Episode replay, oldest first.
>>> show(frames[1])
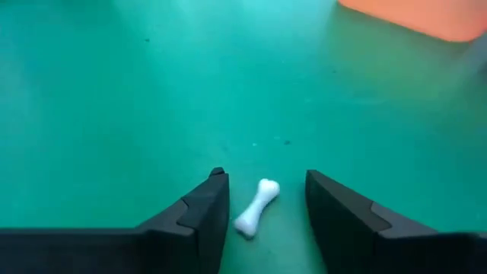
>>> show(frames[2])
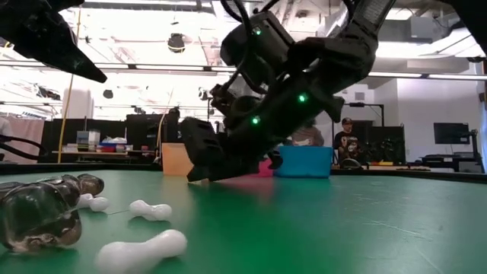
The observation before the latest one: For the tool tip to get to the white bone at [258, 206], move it 0.6 cm to the left, 0.5 cm down and 1.3 cm back.
